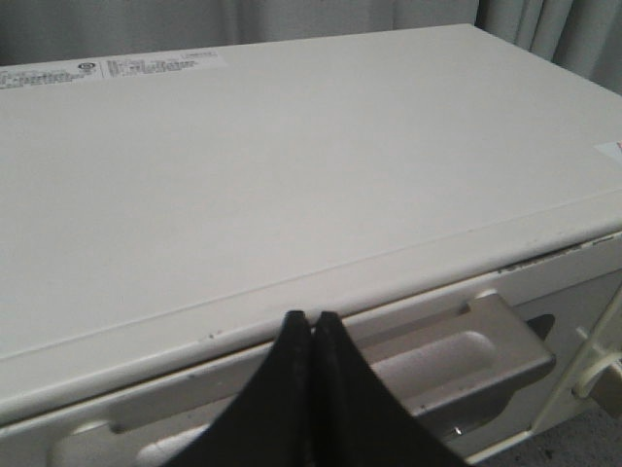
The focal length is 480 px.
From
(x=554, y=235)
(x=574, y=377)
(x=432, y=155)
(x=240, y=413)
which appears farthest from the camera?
(x=574, y=377)

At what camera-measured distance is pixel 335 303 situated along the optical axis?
121mm

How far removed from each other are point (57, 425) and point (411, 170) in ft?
0.446

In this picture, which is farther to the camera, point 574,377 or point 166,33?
point 166,33

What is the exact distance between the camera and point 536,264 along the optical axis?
0.503 feet

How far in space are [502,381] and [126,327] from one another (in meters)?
0.095

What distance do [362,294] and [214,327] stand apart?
0.126 feet

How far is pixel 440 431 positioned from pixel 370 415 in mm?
64

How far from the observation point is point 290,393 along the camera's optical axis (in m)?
0.078

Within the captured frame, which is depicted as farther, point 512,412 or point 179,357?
point 512,412

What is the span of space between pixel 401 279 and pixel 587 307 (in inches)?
4.42

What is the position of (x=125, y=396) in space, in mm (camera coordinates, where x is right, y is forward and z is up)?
(-41, 106, -40)

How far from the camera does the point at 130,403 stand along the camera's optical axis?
10.8cm

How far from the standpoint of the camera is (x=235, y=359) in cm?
11.3

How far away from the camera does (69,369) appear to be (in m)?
0.101

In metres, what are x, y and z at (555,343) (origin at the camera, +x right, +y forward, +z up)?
(0.104, 0.206, -0.055)

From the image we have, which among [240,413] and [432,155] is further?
[432,155]

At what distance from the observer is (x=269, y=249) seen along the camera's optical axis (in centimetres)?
13.9

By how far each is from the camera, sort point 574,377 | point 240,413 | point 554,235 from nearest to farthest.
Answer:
point 240,413 < point 554,235 < point 574,377

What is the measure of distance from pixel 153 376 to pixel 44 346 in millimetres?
24

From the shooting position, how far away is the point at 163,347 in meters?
0.106

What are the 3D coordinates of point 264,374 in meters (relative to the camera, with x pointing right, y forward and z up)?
(-0.008, 0.084, -0.028)

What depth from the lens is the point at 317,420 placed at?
0.093 m
